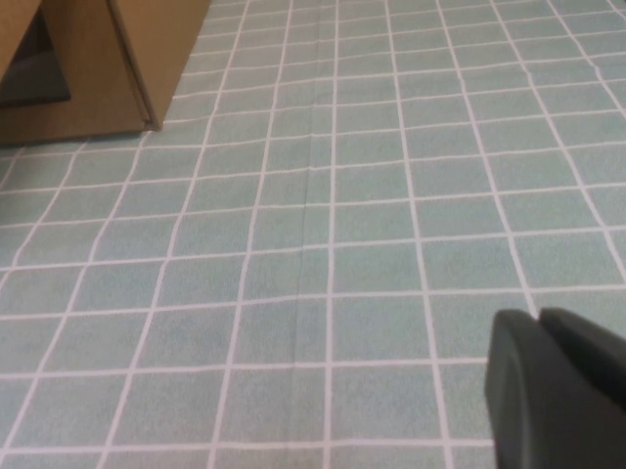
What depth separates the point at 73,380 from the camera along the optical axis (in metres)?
0.277

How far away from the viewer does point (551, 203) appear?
33.1 cm

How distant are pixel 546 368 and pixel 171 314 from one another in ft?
0.802

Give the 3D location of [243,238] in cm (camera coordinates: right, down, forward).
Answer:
(-3.6, -0.1, 33.8)

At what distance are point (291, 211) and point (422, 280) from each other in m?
0.094

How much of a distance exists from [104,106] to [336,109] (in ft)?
0.544

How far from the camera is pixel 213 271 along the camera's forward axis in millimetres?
321

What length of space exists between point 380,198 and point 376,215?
0.016 metres

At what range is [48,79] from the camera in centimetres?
40.6

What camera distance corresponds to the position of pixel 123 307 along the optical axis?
1.012 ft

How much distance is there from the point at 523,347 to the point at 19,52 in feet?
1.317

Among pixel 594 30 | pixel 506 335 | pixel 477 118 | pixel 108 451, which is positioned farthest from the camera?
pixel 594 30

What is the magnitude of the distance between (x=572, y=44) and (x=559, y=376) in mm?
464

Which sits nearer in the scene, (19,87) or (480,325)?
(480,325)

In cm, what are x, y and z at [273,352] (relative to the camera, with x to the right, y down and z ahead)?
(-1.5, 5.2, 27.5)

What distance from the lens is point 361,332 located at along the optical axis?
0.278 metres

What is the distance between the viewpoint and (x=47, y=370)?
283mm

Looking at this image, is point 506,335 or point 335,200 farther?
point 335,200

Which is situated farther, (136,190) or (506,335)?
(136,190)

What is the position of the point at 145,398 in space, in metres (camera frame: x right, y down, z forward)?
(-0.071, 0.070, 0.265)

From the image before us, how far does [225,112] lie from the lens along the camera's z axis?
0.450 meters

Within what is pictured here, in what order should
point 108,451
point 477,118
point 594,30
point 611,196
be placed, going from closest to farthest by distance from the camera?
point 108,451
point 611,196
point 477,118
point 594,30

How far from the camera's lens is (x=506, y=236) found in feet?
1.034
